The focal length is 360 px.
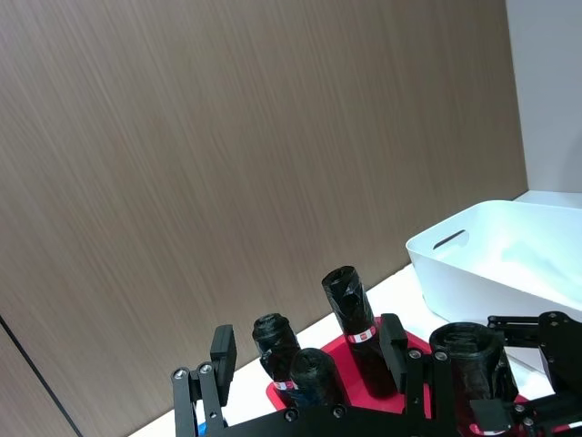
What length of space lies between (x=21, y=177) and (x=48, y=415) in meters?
0.31

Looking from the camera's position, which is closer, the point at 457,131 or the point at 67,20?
the point at 67,20

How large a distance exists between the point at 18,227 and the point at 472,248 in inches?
25.82

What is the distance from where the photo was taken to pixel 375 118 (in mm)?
632

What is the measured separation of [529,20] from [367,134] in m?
0.41

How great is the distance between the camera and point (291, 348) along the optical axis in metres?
0.37

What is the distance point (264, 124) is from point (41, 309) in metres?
0.39

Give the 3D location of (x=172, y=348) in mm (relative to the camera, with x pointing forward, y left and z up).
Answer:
(526, 178, -197)

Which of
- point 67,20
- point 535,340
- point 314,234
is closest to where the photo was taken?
point 535,340

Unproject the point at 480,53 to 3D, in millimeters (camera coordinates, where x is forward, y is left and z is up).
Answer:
(717, -379, 325)

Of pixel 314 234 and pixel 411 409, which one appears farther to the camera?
pixel 314 234

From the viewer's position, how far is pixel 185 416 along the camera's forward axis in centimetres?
14.1

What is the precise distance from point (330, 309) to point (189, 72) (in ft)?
1.47

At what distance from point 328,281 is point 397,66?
17.04 inches

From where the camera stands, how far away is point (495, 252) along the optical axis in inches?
23.84

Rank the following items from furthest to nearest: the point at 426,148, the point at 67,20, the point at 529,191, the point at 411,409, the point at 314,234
1. the point at 529,191
2. the point at 426,148
3. the point at 314,234
4. the point at 67,20
5. the point at 411,409

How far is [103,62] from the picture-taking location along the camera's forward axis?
444 millimetres

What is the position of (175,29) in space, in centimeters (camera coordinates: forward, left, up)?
(47.5, 15.6, 24.6)

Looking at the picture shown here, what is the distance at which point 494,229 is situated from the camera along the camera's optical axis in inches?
23.52

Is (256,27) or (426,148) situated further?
(426,148)

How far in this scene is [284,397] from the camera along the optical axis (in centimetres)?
38.2

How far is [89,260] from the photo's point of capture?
1.524 feet

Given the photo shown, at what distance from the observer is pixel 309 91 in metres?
0.57
